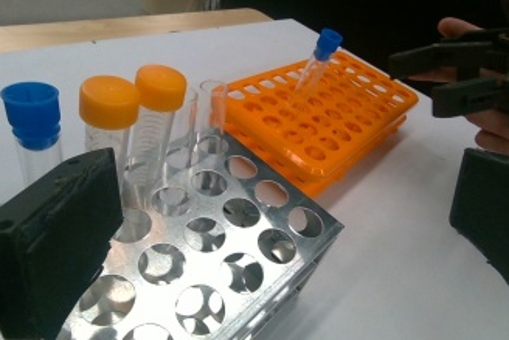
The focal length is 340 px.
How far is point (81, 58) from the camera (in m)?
0.370
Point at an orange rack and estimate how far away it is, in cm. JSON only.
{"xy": [311, 137], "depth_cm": 27.9}
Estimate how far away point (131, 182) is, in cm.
15.9
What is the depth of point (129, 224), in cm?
14.5
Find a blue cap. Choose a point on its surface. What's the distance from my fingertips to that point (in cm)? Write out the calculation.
Where the fingertips would meet: at (279, 159), depth ≈ 11.2 cm
Blue cap: at (28, 97), depth ≈ 11.5 cm
Ahead = object depth − fingertip depth = 11.5 − 11.2 = 0.3 cm
Right of the fingertips ≈ -8.6 cm
Down from the fingertips ≈ -2.2 cm
Distance = √(ahead² + right² + down²) = √(0.3² + (-8.6)² + (-2.2)²) = 8.9 cm
